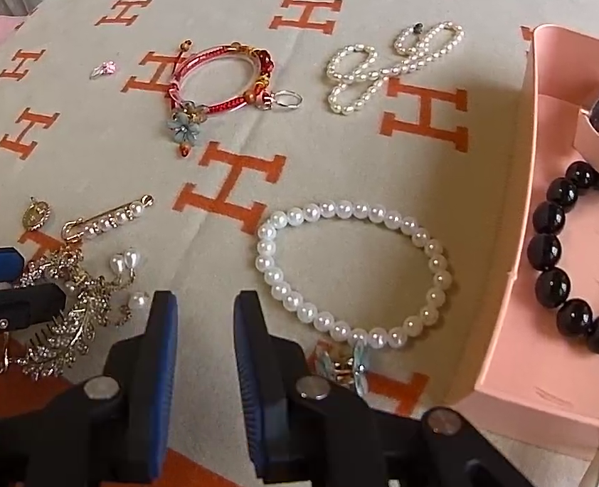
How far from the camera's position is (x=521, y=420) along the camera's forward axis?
112 mm

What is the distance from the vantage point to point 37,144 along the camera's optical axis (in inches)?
9.83

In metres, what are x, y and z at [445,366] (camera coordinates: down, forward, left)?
(0.047, 0.155, -0.057)

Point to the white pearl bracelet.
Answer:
(352,270)

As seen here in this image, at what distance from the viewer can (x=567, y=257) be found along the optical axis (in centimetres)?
16.2

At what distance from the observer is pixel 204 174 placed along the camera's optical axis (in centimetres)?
21.4

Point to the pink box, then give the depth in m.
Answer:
(523, 341), 0.150 m

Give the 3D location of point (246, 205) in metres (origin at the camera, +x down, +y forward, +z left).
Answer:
(-0.018, 0.202, 0.025)

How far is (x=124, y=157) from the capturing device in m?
0.230

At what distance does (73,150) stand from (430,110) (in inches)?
8.38

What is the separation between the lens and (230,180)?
21.0 centimetres

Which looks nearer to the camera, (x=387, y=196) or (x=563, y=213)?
(x=563, y=213)

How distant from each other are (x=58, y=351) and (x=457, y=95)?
0.240 metres

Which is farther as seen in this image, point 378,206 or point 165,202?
point 165,202

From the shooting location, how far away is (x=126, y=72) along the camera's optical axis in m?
0.273

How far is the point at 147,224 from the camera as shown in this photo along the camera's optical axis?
204 mm

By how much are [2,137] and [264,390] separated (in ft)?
0.975

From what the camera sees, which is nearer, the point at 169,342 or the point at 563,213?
the point at 169,342

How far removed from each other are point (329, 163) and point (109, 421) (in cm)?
16.3
